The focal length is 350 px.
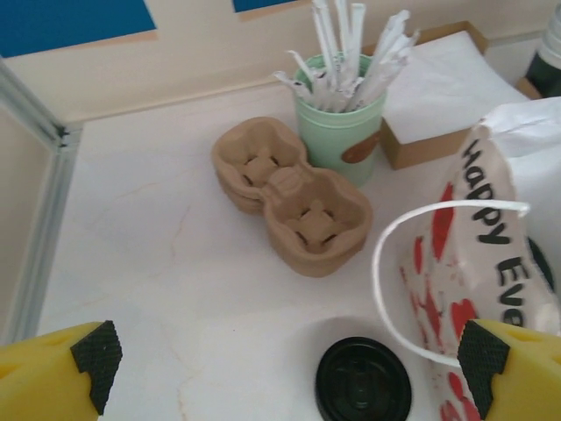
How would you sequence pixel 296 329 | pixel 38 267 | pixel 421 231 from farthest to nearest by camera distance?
1. pixel 38 267
2. pixel 296 329
3. pixel 421 231

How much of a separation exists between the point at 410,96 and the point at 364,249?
24.4 centimetres

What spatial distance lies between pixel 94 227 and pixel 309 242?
33.4 centimetres

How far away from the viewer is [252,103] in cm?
60.8

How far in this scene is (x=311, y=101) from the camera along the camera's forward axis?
0.36 meters

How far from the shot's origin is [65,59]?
1.818ft

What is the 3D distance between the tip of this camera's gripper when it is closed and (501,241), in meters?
0.15

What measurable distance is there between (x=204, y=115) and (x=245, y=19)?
6.64 inches

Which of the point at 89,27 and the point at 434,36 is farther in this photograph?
the point at 434,36

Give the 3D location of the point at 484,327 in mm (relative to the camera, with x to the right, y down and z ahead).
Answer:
(49, 29, 83)

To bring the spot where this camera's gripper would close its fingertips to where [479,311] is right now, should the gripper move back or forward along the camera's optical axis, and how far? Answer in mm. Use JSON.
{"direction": "forward", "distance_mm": 101}

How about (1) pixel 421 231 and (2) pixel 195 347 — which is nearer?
(1) pixel 421 231

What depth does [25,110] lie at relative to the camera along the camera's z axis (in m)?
0.60

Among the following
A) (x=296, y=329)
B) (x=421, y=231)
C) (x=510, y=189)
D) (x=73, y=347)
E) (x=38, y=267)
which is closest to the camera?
(x=73, y=347)

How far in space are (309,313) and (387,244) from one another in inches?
5.29

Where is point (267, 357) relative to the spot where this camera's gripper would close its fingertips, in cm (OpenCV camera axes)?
(-1.7, 13.5, 30.4)

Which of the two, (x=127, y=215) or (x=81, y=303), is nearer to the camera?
(x=81, y=303)

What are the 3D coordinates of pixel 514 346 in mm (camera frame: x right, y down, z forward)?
(50, 29, 73)

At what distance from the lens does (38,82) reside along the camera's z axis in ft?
1.92

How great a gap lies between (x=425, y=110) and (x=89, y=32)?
518 millimetres

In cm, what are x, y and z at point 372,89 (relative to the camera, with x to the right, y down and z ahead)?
(8.9, -11.7, 33.5)

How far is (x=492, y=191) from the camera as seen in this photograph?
198 millimetres

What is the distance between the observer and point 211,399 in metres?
0.38

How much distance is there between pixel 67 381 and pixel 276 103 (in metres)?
0.57

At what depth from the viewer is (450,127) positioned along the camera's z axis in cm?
46.5

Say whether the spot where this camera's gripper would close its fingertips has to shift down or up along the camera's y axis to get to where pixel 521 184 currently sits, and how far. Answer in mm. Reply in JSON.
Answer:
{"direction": "up", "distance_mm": 56}

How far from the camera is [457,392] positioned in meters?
0.28
